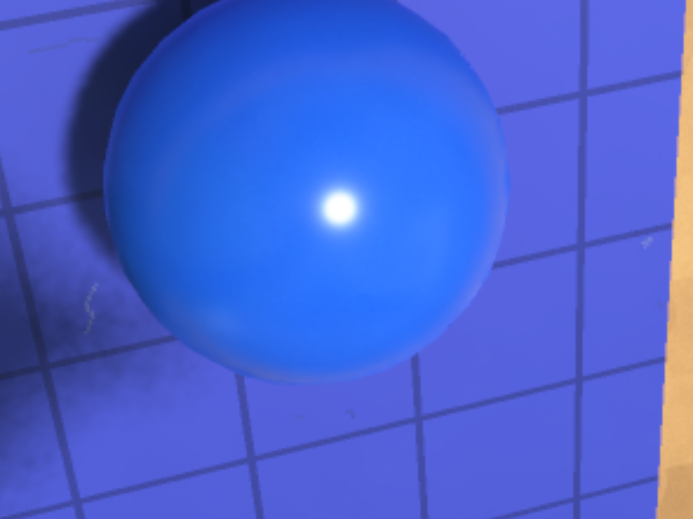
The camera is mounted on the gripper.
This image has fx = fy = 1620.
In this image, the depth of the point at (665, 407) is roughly 37 cm.
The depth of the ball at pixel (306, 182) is 24 cm.
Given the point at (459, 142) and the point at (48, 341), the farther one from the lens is the point at (48, 341).
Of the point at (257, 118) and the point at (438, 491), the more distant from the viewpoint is the point at (438, 491).
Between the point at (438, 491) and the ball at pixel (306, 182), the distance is 15 cm.
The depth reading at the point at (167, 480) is 34 cm.
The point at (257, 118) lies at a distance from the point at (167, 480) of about 13 cm.
